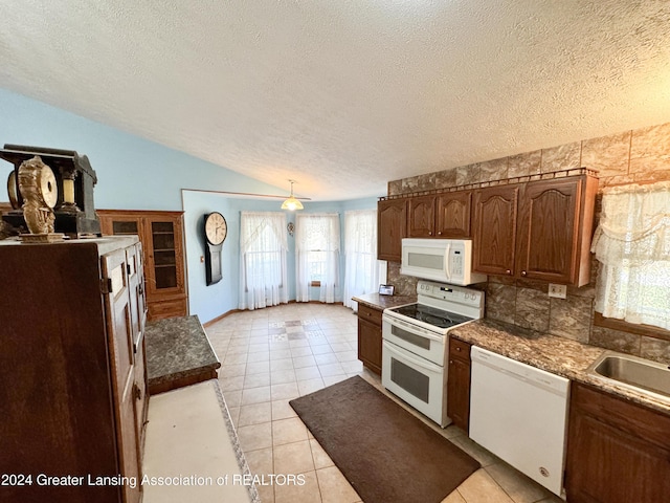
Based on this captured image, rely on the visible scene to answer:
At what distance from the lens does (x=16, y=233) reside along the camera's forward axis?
3.28 feet

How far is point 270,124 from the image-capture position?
234 cm

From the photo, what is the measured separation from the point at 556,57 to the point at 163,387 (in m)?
2.66

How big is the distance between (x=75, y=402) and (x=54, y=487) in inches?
9.0

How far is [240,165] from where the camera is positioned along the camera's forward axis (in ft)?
12.7

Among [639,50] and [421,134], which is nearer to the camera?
[639,50]

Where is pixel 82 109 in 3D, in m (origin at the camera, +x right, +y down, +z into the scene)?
(-2.74, -1.54, 2.96)

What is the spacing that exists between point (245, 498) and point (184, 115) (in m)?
2.87

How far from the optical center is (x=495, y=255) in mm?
2238

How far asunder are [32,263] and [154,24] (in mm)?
1458

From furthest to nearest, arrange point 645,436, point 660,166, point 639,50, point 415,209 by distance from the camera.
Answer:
point 415,209 → point 660,166 → point 645,436 → point 639,50

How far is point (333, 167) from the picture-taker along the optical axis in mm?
3174

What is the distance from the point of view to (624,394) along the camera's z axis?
139cm

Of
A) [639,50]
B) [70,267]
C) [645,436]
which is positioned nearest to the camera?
[70,267]

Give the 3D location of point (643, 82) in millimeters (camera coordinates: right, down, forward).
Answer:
(1505, -825, 1332)

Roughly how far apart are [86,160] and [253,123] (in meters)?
1.50

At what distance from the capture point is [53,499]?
2.27 ft

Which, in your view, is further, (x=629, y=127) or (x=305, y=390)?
(x=305, y=390)

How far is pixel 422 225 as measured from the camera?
111 inches

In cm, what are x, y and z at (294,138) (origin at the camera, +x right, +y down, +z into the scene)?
(-38, -106, 257)

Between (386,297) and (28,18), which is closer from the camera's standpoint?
(28,18)

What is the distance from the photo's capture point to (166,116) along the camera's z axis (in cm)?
265

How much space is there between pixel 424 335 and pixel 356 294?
3261mm
